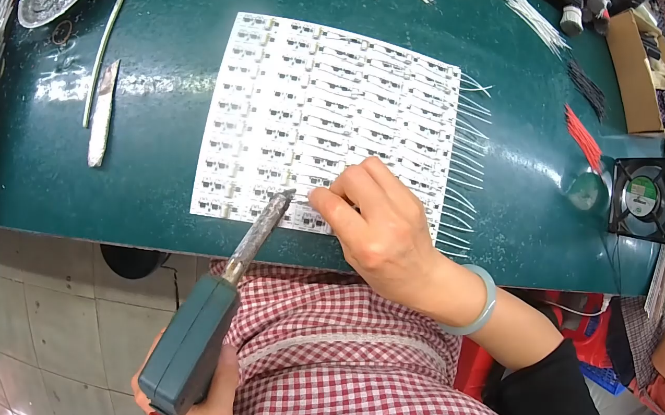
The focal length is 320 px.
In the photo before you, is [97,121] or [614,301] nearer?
[97,121]

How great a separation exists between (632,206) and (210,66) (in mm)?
572

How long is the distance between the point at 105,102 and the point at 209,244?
0.176m

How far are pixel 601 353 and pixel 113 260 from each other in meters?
1.615

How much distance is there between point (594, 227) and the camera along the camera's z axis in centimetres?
36.5

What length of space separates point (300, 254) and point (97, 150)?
0.216 m

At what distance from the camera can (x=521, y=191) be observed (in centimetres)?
32.9

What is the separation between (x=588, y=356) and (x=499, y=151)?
3.637 ft

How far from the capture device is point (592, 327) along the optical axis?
118.8 cm

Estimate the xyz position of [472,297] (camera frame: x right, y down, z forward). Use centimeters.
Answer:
(12.6, 7.8, 26.1)

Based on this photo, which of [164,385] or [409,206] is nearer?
[164,385]

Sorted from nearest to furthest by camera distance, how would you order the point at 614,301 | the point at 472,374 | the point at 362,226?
the point at 362,226, the point at 472,374, the point at 614,301

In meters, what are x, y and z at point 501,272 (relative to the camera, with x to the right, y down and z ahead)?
(0.194, 0.069, 0.327)

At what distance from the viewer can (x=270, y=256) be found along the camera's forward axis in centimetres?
28.0

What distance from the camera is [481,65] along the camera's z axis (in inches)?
12.41

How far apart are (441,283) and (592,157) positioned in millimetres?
334

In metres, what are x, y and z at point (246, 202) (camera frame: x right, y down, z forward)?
(-0.074, -0.006, 0.272)

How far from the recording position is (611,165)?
0.370m

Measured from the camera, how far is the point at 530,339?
0.848 ft

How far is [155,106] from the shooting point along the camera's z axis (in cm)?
25.3

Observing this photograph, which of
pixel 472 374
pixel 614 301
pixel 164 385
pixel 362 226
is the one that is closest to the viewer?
pixel 164 385

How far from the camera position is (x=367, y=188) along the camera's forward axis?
0.222m

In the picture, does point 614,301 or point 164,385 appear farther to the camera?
point 614,301
